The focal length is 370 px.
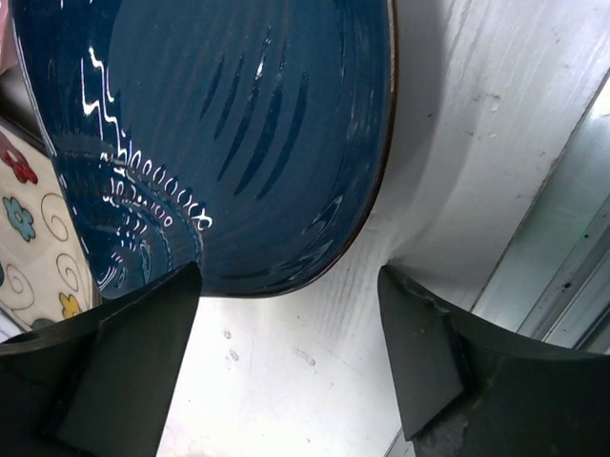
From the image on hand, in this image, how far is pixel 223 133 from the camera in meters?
0.151

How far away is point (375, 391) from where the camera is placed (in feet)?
0.594

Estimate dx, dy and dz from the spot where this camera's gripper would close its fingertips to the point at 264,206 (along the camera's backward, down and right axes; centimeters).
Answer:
(-0.3, -2.8, -1.0)

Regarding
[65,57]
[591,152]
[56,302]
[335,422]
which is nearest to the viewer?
[591,152]

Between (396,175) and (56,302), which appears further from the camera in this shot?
(56,302)

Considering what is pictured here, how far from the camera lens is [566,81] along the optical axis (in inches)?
3.94

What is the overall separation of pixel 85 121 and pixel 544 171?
186 millimetres

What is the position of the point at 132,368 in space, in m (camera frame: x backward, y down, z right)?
(-0.090, 0.033, -0.042)

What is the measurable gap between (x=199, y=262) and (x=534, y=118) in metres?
0.140

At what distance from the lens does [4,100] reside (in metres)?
0.222

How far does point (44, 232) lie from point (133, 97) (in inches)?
6.00

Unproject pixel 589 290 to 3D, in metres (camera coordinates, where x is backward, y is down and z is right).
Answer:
(-0.119, 0.018, 0.092)

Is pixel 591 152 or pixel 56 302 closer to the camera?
pixel 591 152

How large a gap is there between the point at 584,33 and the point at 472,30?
27 mm

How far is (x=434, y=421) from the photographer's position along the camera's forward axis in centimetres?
9.1

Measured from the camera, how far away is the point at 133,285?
0.633 ft

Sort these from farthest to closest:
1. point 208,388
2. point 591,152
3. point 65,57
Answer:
point 208,388, point 65,57, point 591,152

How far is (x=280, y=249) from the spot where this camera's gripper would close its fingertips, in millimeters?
12

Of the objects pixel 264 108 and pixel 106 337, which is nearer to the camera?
pixel 106 337

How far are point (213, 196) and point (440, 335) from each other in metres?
0.113

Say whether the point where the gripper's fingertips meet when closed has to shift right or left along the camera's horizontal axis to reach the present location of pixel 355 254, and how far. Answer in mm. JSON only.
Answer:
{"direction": "right", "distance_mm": 27}

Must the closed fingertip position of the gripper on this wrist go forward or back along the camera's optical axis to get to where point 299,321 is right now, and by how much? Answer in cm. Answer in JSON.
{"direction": "forward", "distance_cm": 3.7}

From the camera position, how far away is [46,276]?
0.282m

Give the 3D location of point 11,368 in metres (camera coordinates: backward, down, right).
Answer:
(-0.052, 0.019, -0.041)

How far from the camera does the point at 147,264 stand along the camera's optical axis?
0.189m

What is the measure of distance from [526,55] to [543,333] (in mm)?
93

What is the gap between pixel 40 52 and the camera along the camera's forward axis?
156 millimetres
